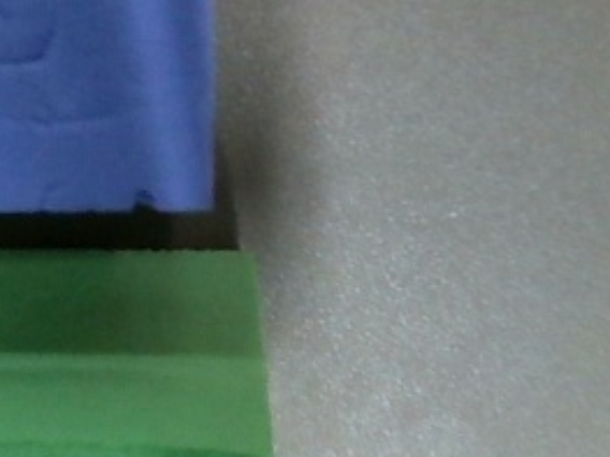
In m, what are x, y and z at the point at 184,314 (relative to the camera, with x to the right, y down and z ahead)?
(-0.020, 0.014, 0.146)

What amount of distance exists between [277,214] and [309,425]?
4.8 centimetres

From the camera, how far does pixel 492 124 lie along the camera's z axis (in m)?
0.179

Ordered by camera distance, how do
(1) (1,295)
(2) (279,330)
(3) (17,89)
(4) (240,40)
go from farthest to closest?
(2) (279,330) > (4) (240,40) > (1) (1,295) > (3) (17,89)

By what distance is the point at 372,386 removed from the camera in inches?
7.65

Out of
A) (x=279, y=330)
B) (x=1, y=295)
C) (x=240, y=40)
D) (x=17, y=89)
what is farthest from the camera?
(x=279, y=330)

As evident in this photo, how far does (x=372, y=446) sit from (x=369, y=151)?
65 mm

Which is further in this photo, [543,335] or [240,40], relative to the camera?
[543,335]

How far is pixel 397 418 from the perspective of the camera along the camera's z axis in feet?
0.648

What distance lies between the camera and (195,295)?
0.151m

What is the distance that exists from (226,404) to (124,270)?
41 mm

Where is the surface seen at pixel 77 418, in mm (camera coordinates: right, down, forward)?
(-31, 26, 120)

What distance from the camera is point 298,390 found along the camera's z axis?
0.631 ft

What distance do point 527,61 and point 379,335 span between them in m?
0.061

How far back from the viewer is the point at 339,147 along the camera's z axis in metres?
0.177

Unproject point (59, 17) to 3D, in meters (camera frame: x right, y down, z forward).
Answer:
(-0.029, -0.025, 0.103)

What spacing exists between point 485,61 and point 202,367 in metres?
0.083

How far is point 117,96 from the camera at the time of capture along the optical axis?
10.7 cm

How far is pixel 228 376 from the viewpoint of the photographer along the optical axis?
13.2 centimetres

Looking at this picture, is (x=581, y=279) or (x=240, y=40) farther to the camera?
(x=581, y=279)

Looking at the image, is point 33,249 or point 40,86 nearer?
point 40,86

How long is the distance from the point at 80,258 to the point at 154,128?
0.191 ft

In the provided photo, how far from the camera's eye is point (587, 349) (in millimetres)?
198
